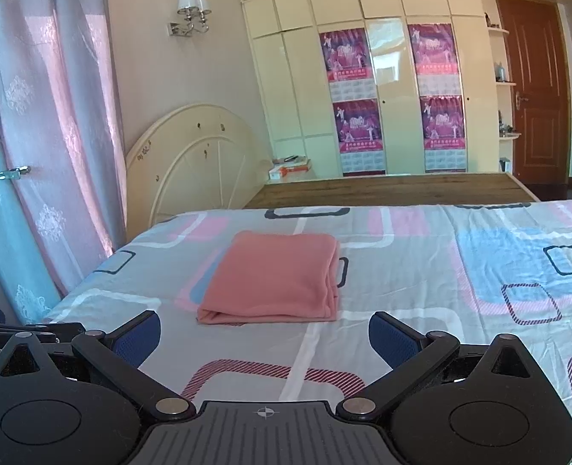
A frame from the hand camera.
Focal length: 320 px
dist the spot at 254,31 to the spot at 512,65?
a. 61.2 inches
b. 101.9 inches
b
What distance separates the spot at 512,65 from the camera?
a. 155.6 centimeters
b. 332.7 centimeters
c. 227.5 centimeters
c
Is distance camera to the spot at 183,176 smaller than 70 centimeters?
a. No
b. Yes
a
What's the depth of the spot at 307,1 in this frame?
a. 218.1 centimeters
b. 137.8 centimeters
a
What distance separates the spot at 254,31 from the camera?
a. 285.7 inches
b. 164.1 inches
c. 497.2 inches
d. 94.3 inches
d
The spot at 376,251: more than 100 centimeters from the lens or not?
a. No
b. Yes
a
